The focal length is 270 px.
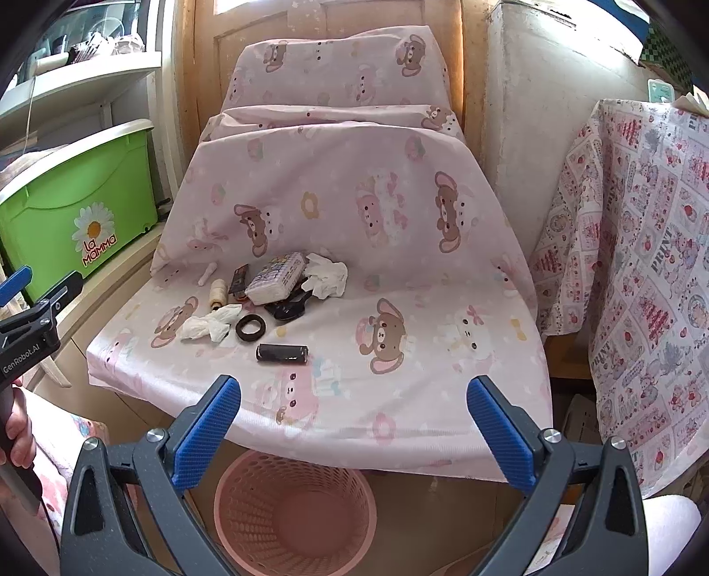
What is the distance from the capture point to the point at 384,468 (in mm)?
186

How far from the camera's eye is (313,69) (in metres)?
0.368

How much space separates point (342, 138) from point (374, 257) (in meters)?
0.153

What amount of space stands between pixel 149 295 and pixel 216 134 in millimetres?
276

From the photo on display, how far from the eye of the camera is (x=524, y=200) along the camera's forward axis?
375 millimetres

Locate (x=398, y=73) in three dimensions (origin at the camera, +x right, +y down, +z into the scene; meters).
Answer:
(0.075, -0.384, 0.343)

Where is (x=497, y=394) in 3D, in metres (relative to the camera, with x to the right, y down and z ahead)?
(0.051, 0.034, 0.084)

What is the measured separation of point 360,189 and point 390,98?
0.756 ft

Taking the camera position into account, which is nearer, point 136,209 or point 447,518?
point 447,518

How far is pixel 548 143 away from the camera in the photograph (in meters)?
0.302

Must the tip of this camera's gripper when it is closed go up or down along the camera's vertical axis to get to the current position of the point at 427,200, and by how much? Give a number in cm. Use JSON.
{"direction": "up", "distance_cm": 14.9}

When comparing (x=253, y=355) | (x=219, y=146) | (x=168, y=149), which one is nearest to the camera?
(x=253, y=355)

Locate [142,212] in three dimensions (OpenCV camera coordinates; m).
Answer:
(-0.499, -0.204, 0.476)

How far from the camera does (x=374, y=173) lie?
288 millimetres

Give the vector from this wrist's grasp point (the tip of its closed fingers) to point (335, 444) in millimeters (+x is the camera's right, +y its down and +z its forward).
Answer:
(-16, 75, 59)

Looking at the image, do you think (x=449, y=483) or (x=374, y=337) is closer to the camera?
(x=374, y=337)

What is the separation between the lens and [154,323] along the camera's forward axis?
0.964ft

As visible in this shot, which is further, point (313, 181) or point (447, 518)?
point (447, 518)

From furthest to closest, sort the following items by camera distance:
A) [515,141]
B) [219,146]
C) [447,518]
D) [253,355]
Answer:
[447,518] → [515,141] → [219,146] → [253,355]

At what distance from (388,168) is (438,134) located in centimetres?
7.9

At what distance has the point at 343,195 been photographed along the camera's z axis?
30.9 centimetres

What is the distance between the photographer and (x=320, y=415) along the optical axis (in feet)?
0.678

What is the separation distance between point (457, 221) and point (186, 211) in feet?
1.229

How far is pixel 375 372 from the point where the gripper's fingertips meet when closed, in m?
0.116

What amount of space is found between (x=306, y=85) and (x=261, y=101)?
0.309ft

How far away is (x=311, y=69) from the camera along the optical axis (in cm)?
36.8

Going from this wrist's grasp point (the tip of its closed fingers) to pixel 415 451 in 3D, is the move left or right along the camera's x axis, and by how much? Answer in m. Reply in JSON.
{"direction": "right", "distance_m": 0.046}
